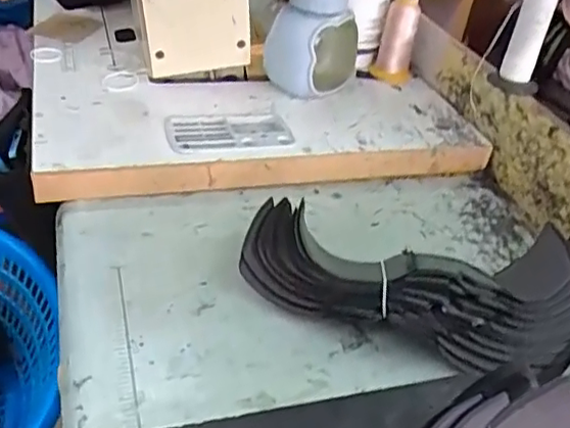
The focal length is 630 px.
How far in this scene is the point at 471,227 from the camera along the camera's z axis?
0.729 m

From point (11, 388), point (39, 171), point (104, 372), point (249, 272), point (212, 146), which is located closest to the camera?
point (104, 372)

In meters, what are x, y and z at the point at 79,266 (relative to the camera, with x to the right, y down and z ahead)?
(-0.195, 0.049, 0.596)

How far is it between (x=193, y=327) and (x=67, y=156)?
0.306m

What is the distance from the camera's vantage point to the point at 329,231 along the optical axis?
0.707m

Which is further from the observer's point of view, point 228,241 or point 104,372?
point 228,241

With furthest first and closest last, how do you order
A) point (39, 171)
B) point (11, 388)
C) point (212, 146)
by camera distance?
1. point (11, 388)
2. point (212, 146)
3. point (39, 171)

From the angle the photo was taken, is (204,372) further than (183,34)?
No

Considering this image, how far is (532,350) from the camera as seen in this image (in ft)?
1.779

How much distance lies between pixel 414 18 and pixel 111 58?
0.446m

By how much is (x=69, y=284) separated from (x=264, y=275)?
180mm

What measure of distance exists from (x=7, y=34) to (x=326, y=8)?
2.396ft

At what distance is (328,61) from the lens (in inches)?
33.60

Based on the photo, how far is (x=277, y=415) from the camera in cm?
44.3

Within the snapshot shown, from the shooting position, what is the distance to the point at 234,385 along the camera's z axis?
0.494 m

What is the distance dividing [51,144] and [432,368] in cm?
47.8

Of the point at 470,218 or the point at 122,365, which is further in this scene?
the point at 470,218

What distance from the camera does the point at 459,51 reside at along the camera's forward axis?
907mm

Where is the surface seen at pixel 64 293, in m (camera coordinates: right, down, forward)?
(-0.197, 0.071, 0.564)

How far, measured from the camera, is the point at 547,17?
0.734 meters

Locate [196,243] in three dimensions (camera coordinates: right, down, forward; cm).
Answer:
(-8.8, 3.0, 62.9)

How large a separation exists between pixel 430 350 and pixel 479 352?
41 mm

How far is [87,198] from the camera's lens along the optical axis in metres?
0.667
